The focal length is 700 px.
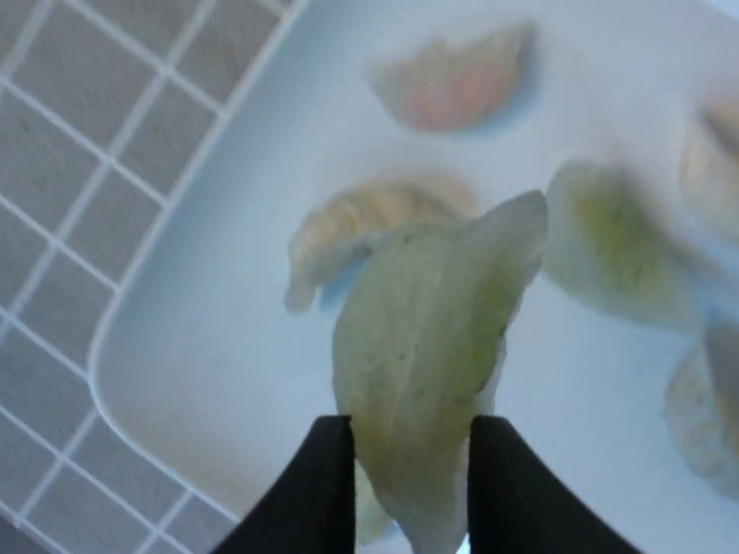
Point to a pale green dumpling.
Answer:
(428, 324)

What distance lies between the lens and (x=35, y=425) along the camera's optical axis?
24.8cm

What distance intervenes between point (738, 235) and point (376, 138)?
0.349 ft

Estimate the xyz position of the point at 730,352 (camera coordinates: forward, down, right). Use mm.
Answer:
(207, 22, 107)

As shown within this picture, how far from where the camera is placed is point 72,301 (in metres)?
0.234

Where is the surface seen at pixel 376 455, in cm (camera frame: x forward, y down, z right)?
(11.0, 2.8, 0.1)

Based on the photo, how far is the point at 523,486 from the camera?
0.272ft

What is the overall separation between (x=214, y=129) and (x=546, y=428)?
138 millimetres

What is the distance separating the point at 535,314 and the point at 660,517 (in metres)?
0.077

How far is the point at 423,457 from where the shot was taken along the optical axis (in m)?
0.109

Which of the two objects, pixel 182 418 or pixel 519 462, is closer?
pixel 519 462

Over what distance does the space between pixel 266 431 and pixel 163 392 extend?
3.7 cm

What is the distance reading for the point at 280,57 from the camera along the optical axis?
0.651ft

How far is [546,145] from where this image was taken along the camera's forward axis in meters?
0.198

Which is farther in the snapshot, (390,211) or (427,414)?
(390,211)

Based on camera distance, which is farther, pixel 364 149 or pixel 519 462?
pixel 364 149

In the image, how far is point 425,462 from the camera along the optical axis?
0.109m

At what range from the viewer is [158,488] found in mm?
247
